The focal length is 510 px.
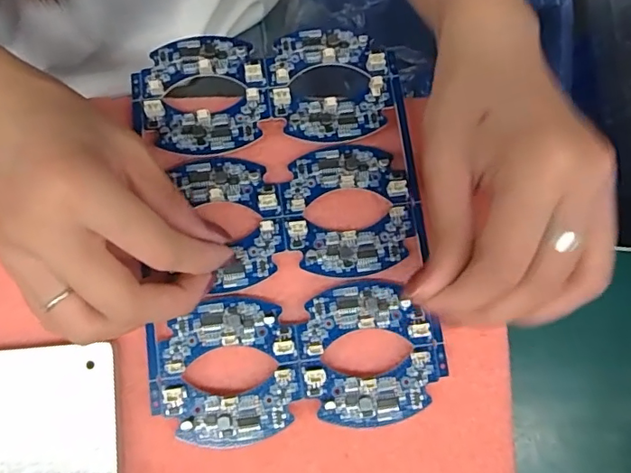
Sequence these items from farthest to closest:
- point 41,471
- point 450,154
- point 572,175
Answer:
1. point 41,471
2. point 450,154
3. point 572,175

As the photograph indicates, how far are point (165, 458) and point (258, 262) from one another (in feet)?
0.33

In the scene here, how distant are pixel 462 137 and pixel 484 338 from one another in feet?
0.35

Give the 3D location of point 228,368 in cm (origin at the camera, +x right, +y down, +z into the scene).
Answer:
(-4.1, 6.3, 24.3)

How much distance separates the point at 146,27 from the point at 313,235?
0.27m

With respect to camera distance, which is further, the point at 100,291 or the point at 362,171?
the point at 362,171

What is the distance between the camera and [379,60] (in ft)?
0.87

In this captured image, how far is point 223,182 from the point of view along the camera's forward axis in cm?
25.3

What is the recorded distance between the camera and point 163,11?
1.325ft

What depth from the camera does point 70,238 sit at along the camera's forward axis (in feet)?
0.62

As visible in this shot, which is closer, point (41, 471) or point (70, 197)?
point (70, 197)

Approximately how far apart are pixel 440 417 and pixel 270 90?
0.18 meters

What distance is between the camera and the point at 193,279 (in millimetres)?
222

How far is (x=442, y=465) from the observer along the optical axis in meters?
0.24

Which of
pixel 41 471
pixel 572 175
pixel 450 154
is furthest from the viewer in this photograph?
pixel 41 471

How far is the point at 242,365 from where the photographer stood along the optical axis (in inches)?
9.56

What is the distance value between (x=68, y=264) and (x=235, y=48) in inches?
5.64

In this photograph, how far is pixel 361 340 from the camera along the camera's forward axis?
24.7cm

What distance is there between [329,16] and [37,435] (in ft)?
2.26

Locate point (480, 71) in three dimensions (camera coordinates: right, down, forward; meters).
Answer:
(0.066, -0.066, 0.203)

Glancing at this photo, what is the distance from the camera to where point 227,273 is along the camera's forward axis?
24.5 centimetres

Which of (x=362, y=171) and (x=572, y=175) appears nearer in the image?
(x=572, y=175)

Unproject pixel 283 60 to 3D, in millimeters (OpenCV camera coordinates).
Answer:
(-17, -93, 271)
